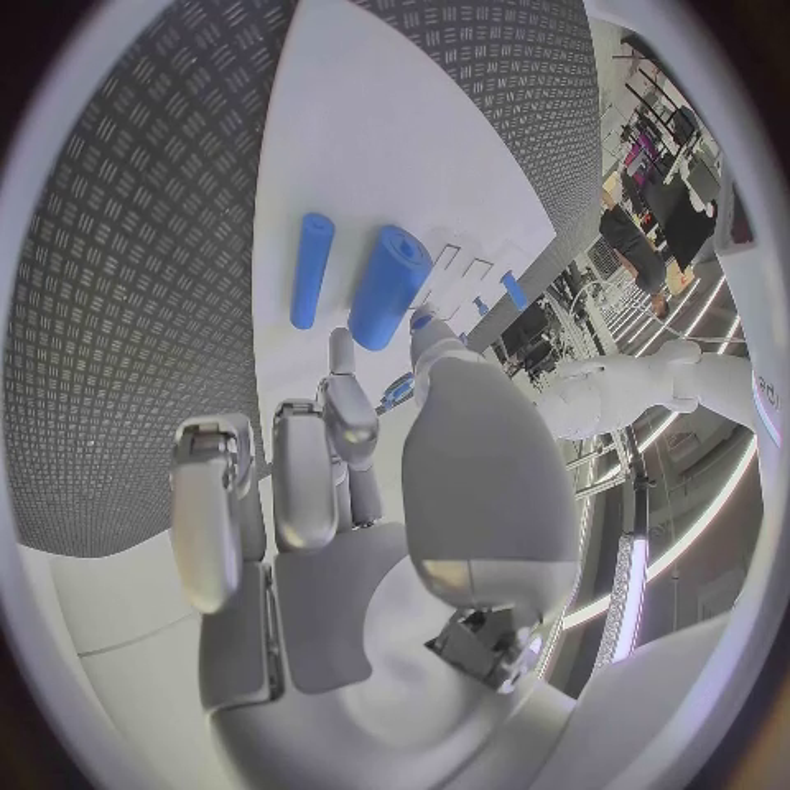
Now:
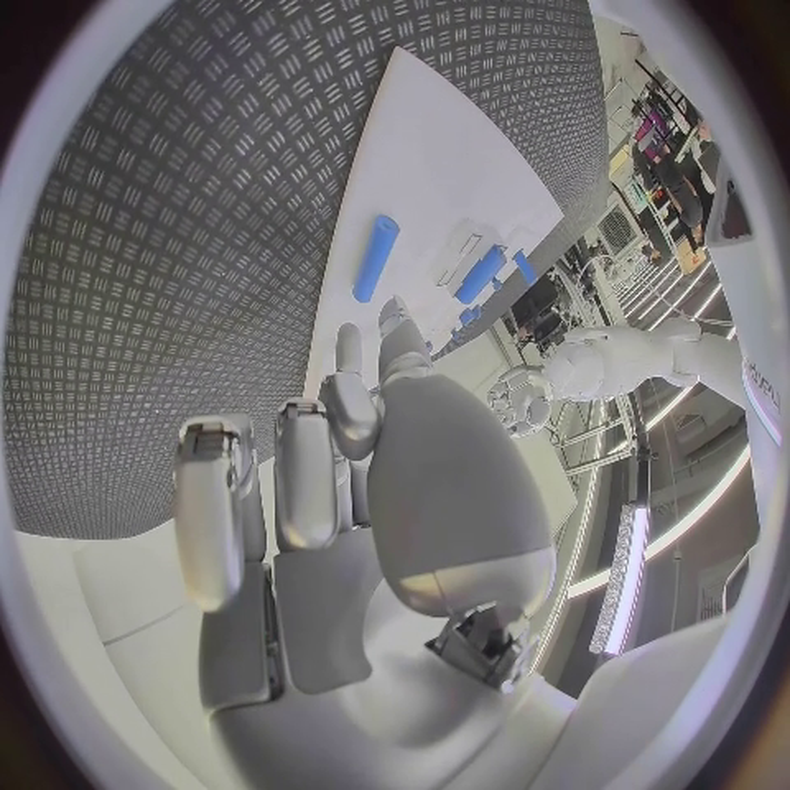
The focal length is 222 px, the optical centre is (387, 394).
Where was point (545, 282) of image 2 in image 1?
[535, 309]
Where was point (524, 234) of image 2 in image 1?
[513, 253]
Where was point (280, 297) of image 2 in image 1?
[206, 319]
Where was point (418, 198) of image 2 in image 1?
[371, 192]
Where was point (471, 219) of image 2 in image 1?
[448, 227]
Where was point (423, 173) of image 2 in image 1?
[374, 158]
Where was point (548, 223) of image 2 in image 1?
[540, 241]
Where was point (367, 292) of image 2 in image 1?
[307, 313]
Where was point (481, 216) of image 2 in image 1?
[460, 224]
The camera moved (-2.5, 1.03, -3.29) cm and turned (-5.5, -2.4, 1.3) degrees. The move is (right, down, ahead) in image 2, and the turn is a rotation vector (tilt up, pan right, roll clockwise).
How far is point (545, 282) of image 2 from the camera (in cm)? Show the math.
In image 1: (535, 309)
Lens distortion: too large to triangulate
Estimated depth ~ 144.0 cm
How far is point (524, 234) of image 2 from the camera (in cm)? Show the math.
In image 1: (513, 253)
Lens distortion: too large to triangulate
Estimated depth ~ 23.3 cm
